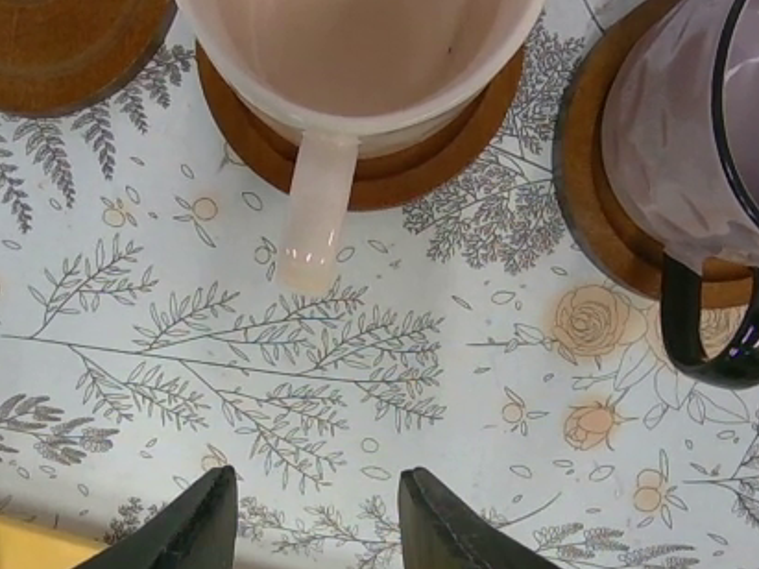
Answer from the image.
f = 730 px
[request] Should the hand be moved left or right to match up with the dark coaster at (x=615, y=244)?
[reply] right
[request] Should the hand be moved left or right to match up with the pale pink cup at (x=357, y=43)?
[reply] right
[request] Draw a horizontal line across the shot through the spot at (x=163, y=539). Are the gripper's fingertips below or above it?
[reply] above
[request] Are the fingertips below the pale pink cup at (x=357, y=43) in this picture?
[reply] yes
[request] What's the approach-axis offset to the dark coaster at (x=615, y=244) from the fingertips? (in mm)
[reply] 116 millimeters
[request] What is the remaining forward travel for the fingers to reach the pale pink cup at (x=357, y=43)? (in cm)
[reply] 16.3 centimeters
